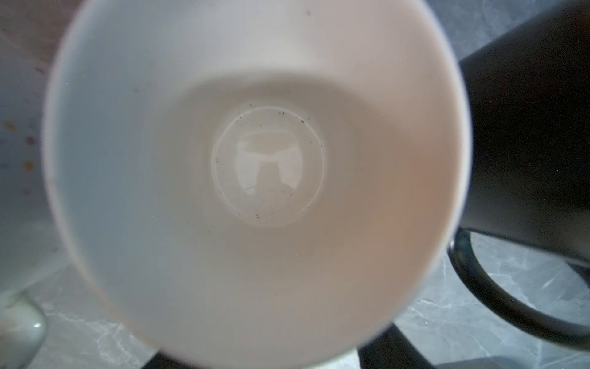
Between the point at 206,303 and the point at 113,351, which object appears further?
the point at 113,351

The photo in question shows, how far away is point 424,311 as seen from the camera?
0.15m

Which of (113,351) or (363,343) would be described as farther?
(113,351)

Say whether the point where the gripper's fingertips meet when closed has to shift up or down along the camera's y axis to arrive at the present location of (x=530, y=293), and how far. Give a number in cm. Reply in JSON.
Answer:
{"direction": "down", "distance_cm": 3.2}

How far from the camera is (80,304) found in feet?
0.44

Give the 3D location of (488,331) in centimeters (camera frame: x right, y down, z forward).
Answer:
(15.7, 11.0, 16.1)

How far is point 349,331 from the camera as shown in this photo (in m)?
0.05

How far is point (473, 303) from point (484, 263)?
0.03 metres

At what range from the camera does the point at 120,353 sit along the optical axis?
0.14m

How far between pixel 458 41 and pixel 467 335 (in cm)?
20.6

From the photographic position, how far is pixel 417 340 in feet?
0.51

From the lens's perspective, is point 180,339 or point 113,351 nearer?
point 180,339

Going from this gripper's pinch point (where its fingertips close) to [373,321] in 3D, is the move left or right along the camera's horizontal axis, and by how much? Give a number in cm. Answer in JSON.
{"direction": "right", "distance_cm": 2.0}

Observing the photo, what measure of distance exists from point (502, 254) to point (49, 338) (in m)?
0.32

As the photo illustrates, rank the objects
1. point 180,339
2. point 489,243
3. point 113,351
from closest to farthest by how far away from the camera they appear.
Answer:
point 180,339, point 113,351, point 489,243

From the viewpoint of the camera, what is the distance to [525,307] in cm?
10.0

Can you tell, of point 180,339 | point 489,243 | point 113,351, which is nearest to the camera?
point 180,339

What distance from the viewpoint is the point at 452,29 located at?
148mm

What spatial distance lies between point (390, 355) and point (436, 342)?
0.14m

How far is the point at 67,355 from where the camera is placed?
135 mm

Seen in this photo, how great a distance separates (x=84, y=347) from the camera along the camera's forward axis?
0.445 feet

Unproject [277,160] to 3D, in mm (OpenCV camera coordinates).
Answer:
(-6, -12, 129)

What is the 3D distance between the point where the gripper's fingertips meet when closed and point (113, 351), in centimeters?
13.5

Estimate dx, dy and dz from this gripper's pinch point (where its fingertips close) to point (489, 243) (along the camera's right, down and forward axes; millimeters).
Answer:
(154, -6, 63)

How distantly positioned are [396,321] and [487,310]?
2.91 inches

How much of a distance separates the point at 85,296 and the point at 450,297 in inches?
10.08

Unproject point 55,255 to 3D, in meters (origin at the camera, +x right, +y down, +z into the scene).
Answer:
(-0.147, 0.045, 0.131)
